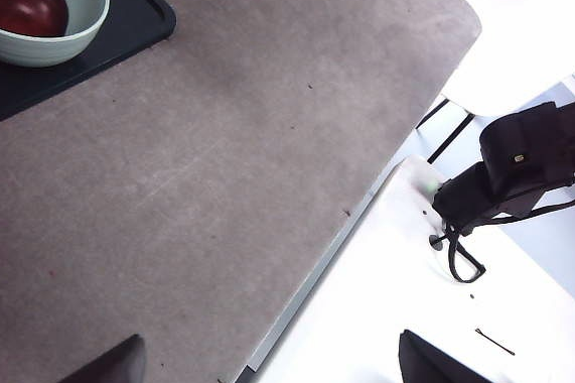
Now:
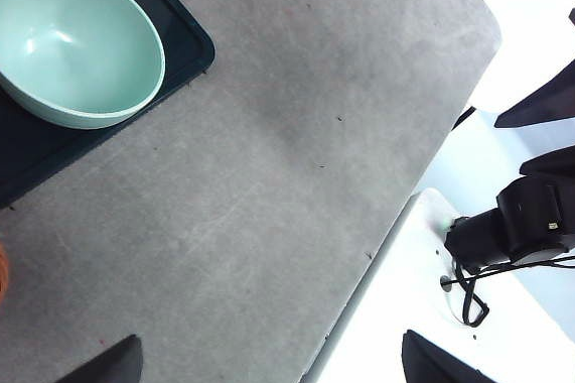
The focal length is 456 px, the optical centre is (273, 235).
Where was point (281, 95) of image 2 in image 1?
[247, 62]
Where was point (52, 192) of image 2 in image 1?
[5, 132]
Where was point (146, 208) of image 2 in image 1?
[103, 152]
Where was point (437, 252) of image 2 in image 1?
[424, 212]
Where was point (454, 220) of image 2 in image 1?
[442, 183]
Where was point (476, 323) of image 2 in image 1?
[471, 280]
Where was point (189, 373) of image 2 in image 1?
[147, 310]
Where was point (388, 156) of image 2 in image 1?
[364, 122]
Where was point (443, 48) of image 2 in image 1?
[418, 32]
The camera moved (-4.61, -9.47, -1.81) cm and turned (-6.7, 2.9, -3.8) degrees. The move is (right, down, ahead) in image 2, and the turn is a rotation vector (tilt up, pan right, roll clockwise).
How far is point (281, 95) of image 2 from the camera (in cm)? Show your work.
In image 1: (247, 62)
Lens distortion: small
Without the rotation = (247, 62) rotated by (6.7, -2.9, 3.8) degrees = (236, -5)
Parallax in y = -5 − 95 = -100 px
Pixels from centre = -5 − 235 = -240 px
Depth = (focal length × move down − pixels from centre × move ahead) ÷ parallax = (456 × (-9.47) − (-240) × (-1.81)) ÷ (-100) = (-4318.32 − 434.4) ÷ (-100) = -4752.72 ÷ (-100) = 47.5 cm
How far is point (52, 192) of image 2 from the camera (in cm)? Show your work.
In image 1: (5, 132)
Lens distortion: small
Without the rotation = (5, 132) rotated by (6.7, -2.9, 3.8) degrees = (-28, 50)
Parallax in y = 50 − 192 = -142 px
Pixels from centre = 50 − 235 = -185 px
Depth = (focal length × move down − pixels from centre × move ahead) ÷ parallax = (456 × (-9.47) − (-185) × (-1.81)) ÷ (-142) = (-4318.32 − 334.85) ÷ (-142) = -4653.17 ÷ (-142) = 32.8 cm
